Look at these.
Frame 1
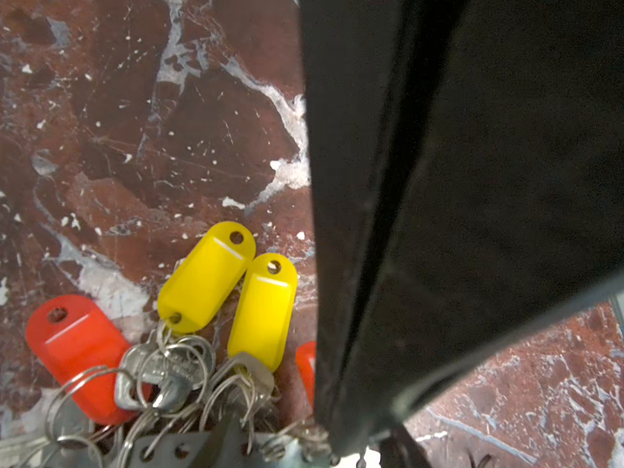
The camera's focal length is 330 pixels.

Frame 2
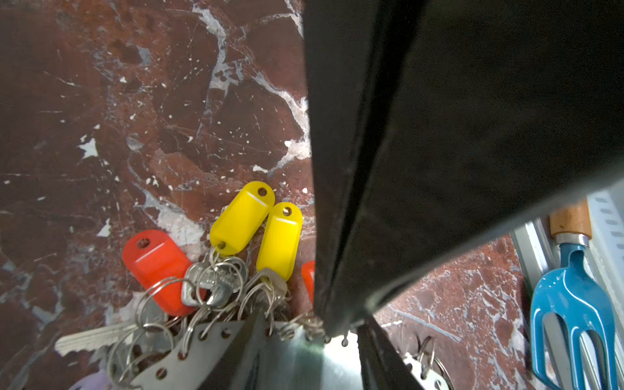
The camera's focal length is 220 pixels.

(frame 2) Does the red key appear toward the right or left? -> Left
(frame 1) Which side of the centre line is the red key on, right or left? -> Left
